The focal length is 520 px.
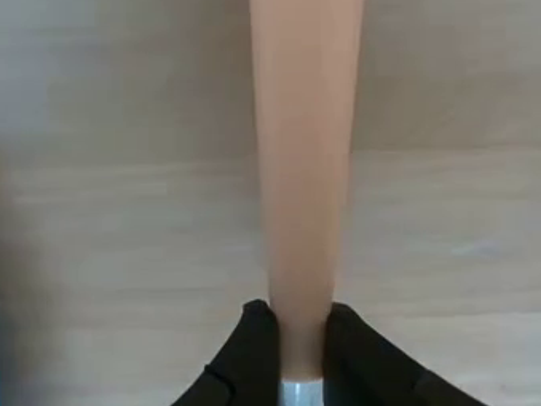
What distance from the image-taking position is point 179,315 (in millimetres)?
136

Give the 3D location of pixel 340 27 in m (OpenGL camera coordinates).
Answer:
(0.010, 0.024, -0.075)

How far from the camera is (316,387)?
0.346 feet

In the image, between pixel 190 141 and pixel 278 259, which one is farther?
pixel 190 141

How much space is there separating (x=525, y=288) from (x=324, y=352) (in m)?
0.070

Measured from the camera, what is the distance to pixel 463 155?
4.66 inches

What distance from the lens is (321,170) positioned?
85 mm

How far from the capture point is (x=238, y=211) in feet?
0.402

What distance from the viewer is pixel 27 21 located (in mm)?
102

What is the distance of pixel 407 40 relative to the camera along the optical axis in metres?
0.107

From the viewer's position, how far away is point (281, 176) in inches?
3.37

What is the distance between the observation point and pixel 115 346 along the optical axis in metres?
0.140

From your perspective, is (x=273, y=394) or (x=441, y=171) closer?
(x=273, y=394)

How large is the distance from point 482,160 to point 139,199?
0.079 m

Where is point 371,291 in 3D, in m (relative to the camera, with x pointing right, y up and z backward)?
(0.026, -0.023, -0.134)

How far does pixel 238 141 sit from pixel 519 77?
0.198 ft

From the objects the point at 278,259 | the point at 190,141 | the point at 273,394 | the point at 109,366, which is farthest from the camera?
the point at 109,366

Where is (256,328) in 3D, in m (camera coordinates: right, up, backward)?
(-0.003, -0.022, -0.090)

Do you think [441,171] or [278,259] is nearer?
[278,259]

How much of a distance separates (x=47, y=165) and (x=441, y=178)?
9.0 centimetres

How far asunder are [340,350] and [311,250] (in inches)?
0.75

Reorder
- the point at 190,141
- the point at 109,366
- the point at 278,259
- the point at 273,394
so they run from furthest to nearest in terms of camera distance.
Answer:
1. the point at 109,366
2. the point at 190,141
3. the point at 278,259
4. the point at 273,394

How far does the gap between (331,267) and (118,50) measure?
0.198 ft
